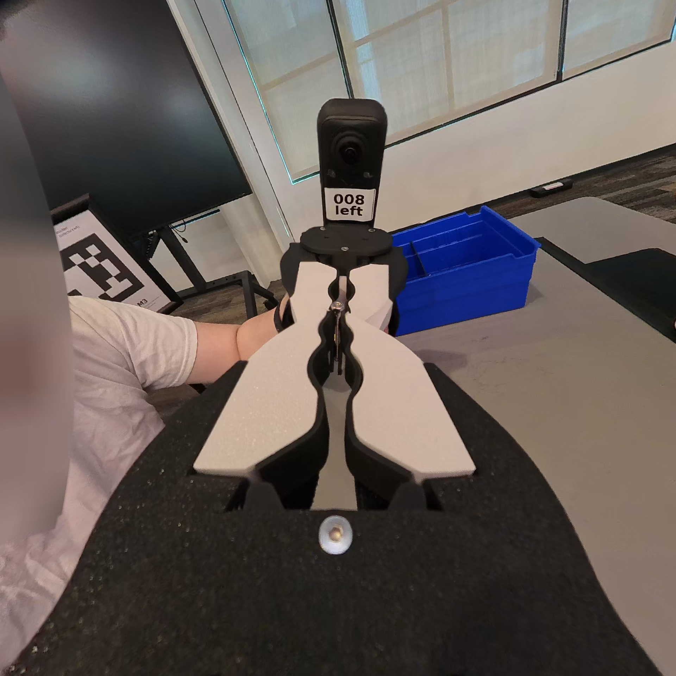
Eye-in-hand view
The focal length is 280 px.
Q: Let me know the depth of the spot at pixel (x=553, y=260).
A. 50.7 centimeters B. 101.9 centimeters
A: A. 50.7 centimeters
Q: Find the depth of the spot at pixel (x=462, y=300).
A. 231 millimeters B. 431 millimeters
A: B. 431 millimeters
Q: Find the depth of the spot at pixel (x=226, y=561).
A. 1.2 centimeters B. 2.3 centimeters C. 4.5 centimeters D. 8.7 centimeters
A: C. 4.5 centimeters
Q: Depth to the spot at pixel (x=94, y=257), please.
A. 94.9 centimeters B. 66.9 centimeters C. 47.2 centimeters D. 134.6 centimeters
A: B. 66.9 centimeters
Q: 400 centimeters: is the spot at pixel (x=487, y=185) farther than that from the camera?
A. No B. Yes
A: A. No
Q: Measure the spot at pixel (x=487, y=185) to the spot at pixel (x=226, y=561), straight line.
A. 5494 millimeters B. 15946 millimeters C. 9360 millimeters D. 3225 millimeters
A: D. 3225 millimeters
